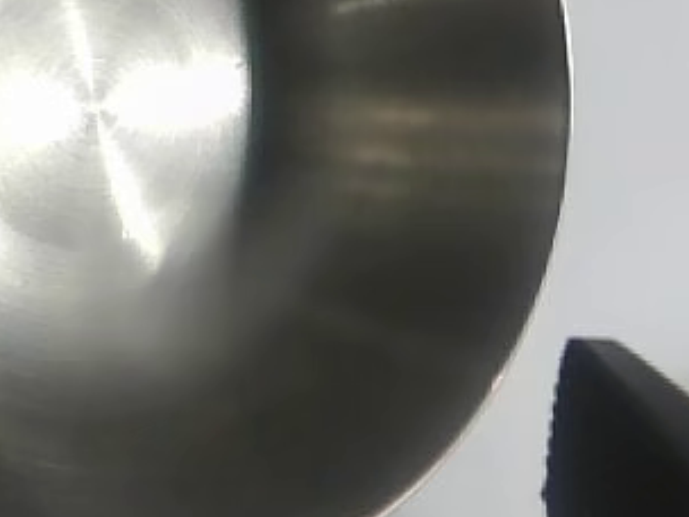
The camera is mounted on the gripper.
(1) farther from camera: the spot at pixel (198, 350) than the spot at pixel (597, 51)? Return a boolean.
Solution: False
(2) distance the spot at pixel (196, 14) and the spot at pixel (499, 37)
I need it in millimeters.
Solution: 95
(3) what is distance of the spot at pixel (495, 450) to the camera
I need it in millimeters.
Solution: 490
